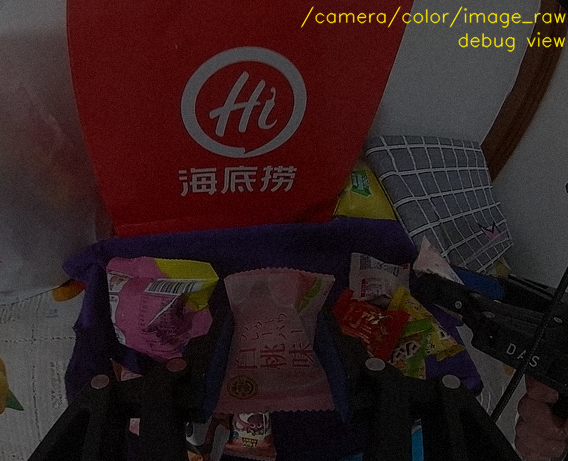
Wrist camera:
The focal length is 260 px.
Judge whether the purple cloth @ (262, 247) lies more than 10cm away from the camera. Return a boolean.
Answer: True
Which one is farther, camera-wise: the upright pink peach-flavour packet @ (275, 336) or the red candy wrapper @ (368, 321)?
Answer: The red candy wrapper
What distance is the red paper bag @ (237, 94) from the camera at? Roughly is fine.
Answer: 15cm
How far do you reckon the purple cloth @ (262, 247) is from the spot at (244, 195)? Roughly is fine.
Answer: 6cm
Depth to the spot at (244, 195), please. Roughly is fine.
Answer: 22cm
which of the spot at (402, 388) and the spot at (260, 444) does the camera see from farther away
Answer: The spot at (260, 444)
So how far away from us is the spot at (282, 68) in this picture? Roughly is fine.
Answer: 14cm
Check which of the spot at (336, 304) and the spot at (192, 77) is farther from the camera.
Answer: The spot at (336, 304)
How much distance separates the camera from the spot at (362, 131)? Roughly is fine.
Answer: 21cm
